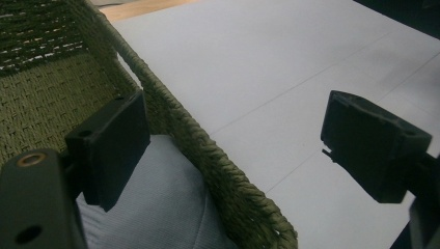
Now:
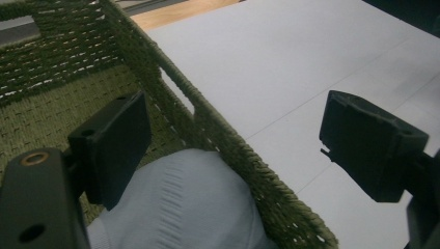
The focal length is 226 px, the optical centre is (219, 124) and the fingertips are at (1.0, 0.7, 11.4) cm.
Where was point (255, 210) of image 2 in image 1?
[209, 201]
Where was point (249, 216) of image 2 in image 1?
[198, 208]
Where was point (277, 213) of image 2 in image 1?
[231, 204]
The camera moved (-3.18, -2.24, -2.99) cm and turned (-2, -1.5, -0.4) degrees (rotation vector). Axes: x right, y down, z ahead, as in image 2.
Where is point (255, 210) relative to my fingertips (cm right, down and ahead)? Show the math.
Same point in image 1: (209, 201)
Lens distortion: small
Without the rotation = (209, 201) rotated by (2, 1.5, 0.4) degrees = (214, 192)
Shift in x = 214 − 255 = -41 px
Pixels from centre = 214 − 219 = -5 px
Depth = (focal length × move right − pixels from centre × move ahead) / shift = (226 × (-3.18) − (-5) × (-2.99)) / (-41) = (-718.68 − 14.95) / (-41) = -733.63 / (-41) = 17.9 cm
Right of the camera = (x − centre x) × depth / focal length = (255 − 219) × 17.9 / 226 = 2.9 cm
Down from the camera = (y − centre y) × depth / focal length = (210 − 124) × 17.9 / 226 = 6.8 cm
Offset = (right, down, depth) − fingertips = (2.9, 6.8, 17.9) − (1.0, 0.7, 11.4) = (1.9, 6.1, 6.5) cm
Between the fingers? no
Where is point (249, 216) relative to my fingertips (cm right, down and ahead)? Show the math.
Same point in image 1: (198, 208)
Lens distortion: small
Without the rotation = (198, 208) rotated by (2, 1.5, 0.4) degrees = (204, 199)
Shift in x = 204 − 249 = -45 px
Pixels from centre = 204 − 219 = -15 px
Depth = (focal length × move right − pixels from centre × move ahead) / shift = (226 × (-3.18) − (-15) × (-2.99)) / (-45) = (-718.68 − 44.85) / (-45) = -763.53 / (-45) = 17.0 cm
Right of the camera = (x − centre x) × depth / focal length = (249 − 219) × 17.0 / 226 = 2.3 cm
Down from the camera = (y − centre y) × depth / focal length = (216 − 124) × 17.0 / 226 = 6.9 cm
Offset = (right, down, depth) − fingertips = (2.3, 6.9, 17.0) − (1.0, 0.7, 11.4) = (1.3, 6.2, 5.6) cm
Between the fingers? no
